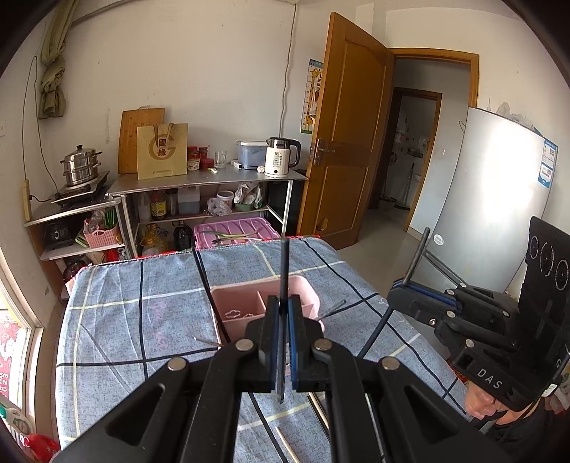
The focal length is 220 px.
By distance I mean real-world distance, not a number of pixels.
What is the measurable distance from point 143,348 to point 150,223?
48.51 inches

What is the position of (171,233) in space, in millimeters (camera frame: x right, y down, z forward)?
(-825, -83, 1501)

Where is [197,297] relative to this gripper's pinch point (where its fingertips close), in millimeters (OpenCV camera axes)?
(-182, 80, 309)

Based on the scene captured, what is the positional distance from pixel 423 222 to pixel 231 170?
8.205 feet

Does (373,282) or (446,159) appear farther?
(446,159)

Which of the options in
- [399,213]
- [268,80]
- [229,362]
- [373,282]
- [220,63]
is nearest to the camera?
[229,362]

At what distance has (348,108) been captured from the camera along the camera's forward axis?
124.4cm

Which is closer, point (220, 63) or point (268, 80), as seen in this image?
point (220, 63)

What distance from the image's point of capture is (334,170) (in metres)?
1.48

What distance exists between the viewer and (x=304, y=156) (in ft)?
5.74

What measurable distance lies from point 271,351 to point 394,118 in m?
3.55

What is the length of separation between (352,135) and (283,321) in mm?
1614

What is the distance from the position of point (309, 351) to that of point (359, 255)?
81.65 inches

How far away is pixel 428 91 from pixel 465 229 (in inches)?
96.00

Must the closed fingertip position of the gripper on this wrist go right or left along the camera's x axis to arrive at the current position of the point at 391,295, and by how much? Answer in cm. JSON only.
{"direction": "right", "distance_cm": 7.7}

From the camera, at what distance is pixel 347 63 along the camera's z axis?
40.65 inches

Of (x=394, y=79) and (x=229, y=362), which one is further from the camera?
(x=394, y=79)

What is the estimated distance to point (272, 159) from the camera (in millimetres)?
1224

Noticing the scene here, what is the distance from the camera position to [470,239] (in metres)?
0.71

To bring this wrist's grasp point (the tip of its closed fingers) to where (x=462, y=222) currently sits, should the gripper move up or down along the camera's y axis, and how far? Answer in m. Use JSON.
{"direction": "up", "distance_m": 0.138}

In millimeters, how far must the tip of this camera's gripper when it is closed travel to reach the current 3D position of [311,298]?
201

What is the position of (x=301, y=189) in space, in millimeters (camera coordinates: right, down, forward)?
(137, -379, 1461)

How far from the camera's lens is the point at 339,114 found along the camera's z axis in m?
1.24

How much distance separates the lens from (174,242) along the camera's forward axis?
1.54 meters

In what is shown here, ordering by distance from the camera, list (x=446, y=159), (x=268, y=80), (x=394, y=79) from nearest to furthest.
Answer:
(x=268, y=80)
(x=446, y=159)
(x=394, y=79)

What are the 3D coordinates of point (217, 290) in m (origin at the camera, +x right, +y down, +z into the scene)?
(-0.091, 0.064, 0.297)

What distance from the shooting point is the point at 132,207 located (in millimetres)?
1139
